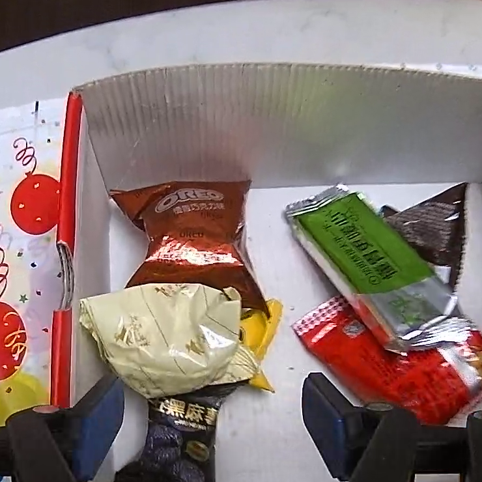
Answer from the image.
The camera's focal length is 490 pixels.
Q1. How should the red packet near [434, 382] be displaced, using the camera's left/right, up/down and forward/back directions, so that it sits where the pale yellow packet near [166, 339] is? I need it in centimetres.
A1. 14.2 centimeters left; 3.1 centimeters up; 2.6 centimeters back.

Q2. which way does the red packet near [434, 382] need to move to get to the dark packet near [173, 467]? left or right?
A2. Left.

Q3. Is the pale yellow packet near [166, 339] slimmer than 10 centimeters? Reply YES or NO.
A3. YES.

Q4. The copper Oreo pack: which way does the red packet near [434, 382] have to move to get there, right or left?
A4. Left.

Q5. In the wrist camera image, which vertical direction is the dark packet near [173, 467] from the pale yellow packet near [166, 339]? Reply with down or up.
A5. Down.

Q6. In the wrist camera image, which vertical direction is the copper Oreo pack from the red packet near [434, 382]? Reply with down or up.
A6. Up.

